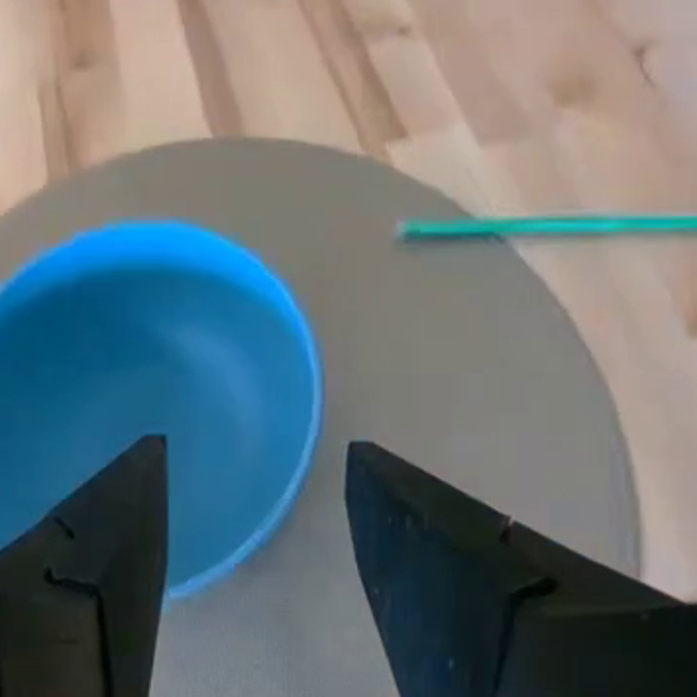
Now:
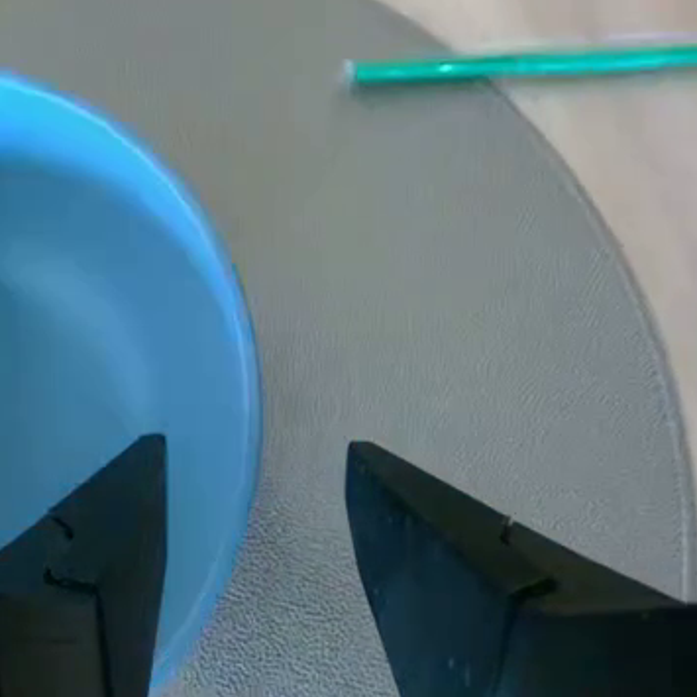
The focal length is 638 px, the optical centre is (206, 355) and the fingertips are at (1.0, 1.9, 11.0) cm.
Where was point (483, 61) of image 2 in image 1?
[494, 223]
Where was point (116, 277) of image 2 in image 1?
[245, 346]
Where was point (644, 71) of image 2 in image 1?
[607, 234]
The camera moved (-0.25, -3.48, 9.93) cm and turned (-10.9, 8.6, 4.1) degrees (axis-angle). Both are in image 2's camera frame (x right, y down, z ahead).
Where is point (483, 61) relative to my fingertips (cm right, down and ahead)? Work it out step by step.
Same point in image 1: (494, 223)
Lens distortion: small
Corrected for the turn = (494, 223) rotated by (10.9, -8.6, -4.1) degrees = (384, 83)
Disparity in x = 384 - 483 = -99 px
Pixels from centre = 384 - 206 = 178 px
Depth = (focal length * move right - pixels from centre * move ahead) / disparity = (638 * (-0.25) - 178 * 9.93) / (-99) = (-159.5 - 1767.54) / (-99) = -1927.04 / (-99) = 19.5 cm
Right of the camera ~ 8.6 cm
Down from the camera ~ -9.1 cm
Offset = (right, down, depth) - fingertips = (8.6, -9.1, 19.5) - (1.0, 1.9, 11.0) = (7.6, -11.0, 8.5) cm
Between the fingers? no
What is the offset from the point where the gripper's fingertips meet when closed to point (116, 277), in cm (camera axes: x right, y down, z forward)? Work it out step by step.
Same point in image 1: (245, 346)
Lens distortion: small
Corrected for the turn = (245, 346) rotated by (10.9, -8.6, -4.1) degrees = (143, 223)
Disparity in y = 223 - 277 = -54 px
Pixels from centre = 223 - 355 = -132 px
Depth = (focal length * move down - pixels from centre * move ahead) / disparity = (638 * (-3.48) - (-132) * 9.93) / (-54) = (-2220.24 - (-1310.76)) / (-54) = -909.48 / (-54) = 16.8 cm
Right of the camera = (x - centre x) * depth / focal length = (116 - 206) * 16.8 / 638 = -2.4 cm
Down from the camera = (y - centre y) * depth / focal length = (277 - 355) * 16.8 / 638 = -2.1 cm
Offset = (right, down, depth) - fingertips = (-2.4, -2.1, 16.8) - (1.0, 1.9, 11.0) = (-3.4, -4.0, 5.8) cm
Between the fingers? no
